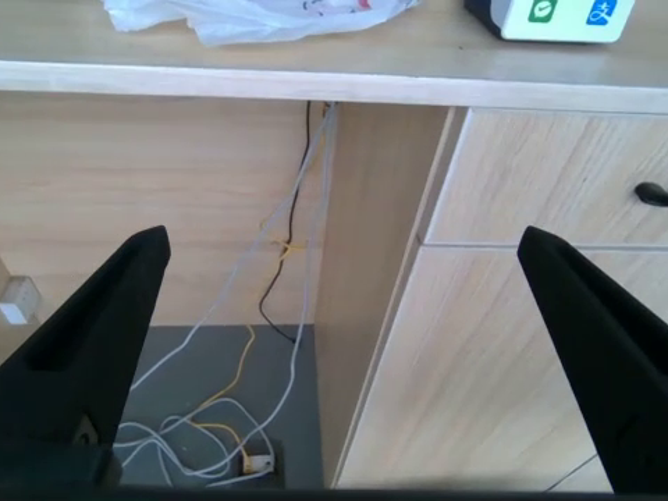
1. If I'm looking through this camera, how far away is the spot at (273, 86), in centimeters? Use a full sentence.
The spot at (273, 86) has a depth from the camera of 27.6 centimeters.
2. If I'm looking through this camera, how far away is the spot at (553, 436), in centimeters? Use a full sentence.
The spot at (553, 436) has a depth from the camera of 71.8 centimeters.
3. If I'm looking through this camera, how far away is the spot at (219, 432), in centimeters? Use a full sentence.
The spot at (219, 432) has a depth from the camera of 108.7 centimeters.
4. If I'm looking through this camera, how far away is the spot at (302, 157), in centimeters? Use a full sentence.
The spot at (302, 157) has a depth from the camera of 91.0 centimeters.
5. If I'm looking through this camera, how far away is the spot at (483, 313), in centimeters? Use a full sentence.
The spot at (483, 313) has a depth from the camera of 47.2 centimeters.
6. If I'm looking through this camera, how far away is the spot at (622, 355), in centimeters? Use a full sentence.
The spot at (622, 355) has a depth from the camera of 9.2 centimeters.
